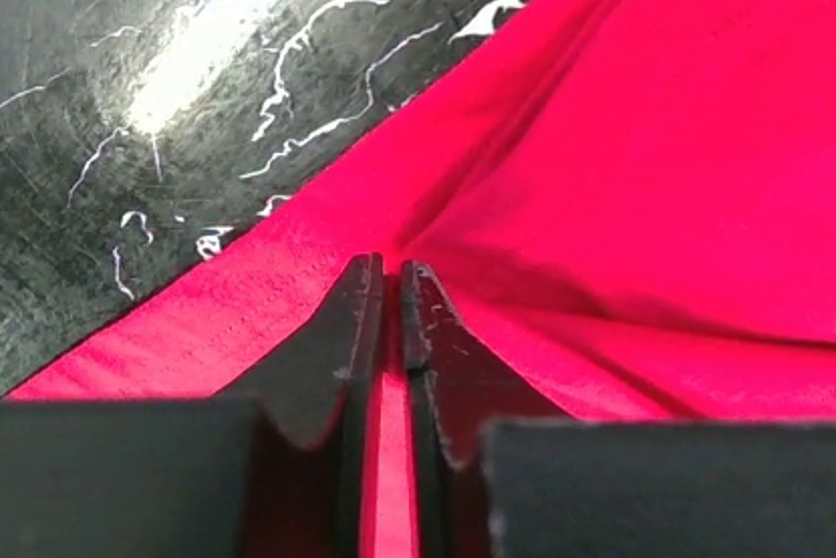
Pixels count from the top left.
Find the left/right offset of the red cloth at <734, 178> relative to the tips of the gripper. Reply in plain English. About 0.062 meters to the right.
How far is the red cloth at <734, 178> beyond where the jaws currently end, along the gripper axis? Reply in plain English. The red cloth at <734, 178>: 0.011 meters.
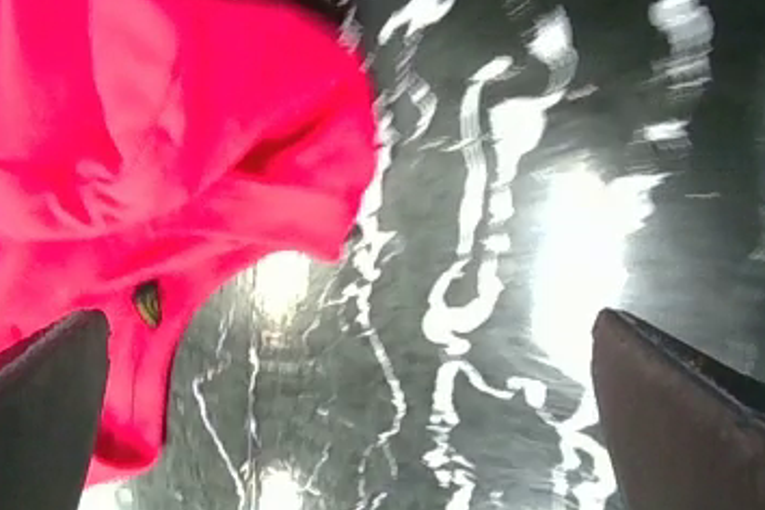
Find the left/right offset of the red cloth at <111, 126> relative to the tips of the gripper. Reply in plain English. About 0.067 meters to the left.
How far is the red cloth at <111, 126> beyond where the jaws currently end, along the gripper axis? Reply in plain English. The red cloth at <111, 126>: 0.093 meters.
